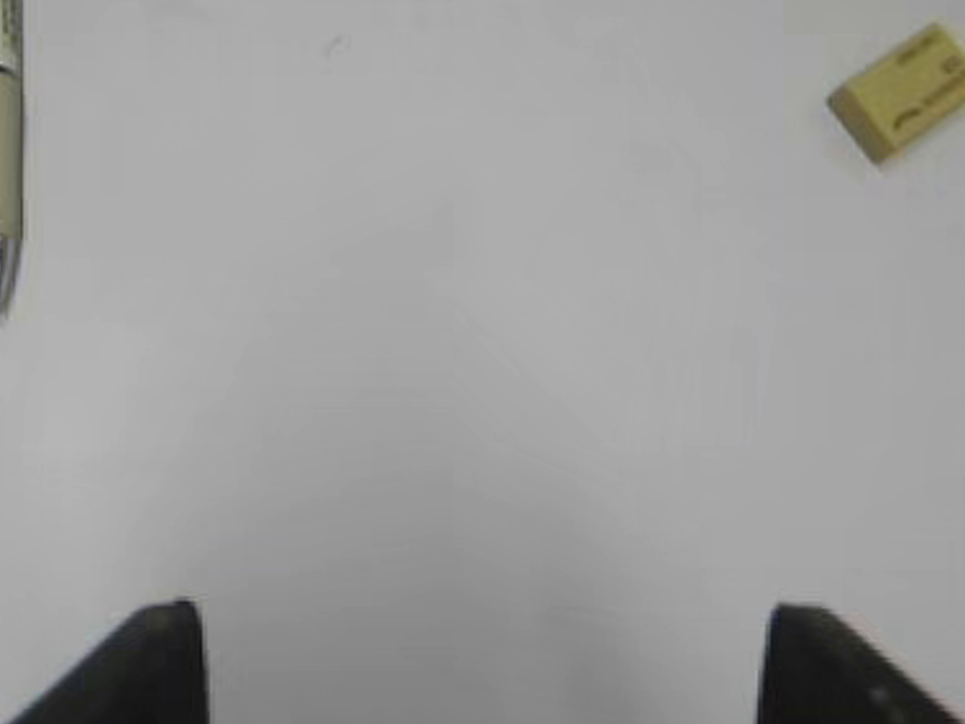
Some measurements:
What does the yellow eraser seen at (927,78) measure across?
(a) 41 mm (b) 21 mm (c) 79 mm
b
